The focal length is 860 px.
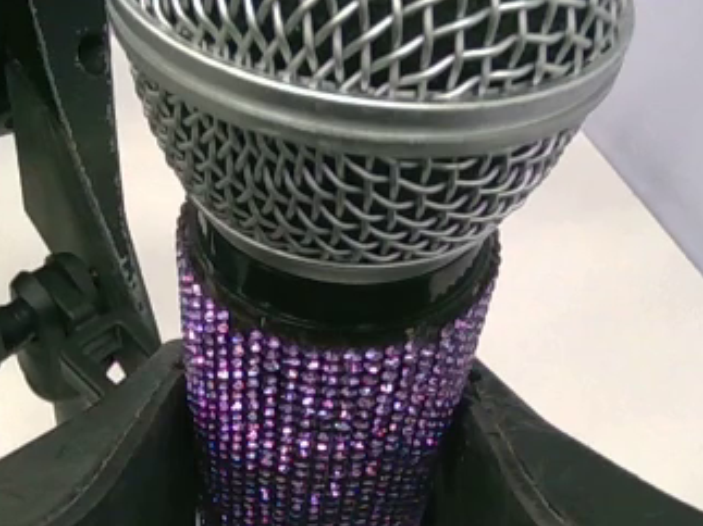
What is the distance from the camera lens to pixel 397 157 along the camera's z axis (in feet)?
0.242

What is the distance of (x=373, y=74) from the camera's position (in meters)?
0.071

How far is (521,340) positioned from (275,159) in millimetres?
550

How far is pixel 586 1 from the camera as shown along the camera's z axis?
73mm

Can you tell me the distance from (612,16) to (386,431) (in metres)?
0.056

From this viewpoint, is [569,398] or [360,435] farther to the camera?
[569,398]

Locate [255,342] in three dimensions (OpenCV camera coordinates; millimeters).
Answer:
(-11, 9, 95)

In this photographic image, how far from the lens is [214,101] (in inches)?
2.91

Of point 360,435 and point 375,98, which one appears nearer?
point 375,98

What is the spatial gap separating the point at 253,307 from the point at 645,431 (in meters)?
0.541

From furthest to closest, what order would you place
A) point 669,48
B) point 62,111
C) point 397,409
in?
1. point 669,48
2. point 62,111
3. point 397,409

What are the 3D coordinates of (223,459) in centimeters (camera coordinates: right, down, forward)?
(-1.4, 2.2, 9.3)

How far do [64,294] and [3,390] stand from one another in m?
0.346

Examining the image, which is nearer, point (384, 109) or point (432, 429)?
point (384, 109)

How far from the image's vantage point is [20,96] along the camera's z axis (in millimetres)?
201

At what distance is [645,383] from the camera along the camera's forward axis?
0.607 metres

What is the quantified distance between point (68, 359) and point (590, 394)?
463mm

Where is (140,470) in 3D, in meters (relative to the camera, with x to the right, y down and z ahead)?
(-0.024, 0.023, 0.095)

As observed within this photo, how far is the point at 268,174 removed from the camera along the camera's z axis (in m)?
0.078

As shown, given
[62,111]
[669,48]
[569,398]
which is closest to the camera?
[62,111]

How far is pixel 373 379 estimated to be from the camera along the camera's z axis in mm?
97

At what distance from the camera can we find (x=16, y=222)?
582mm
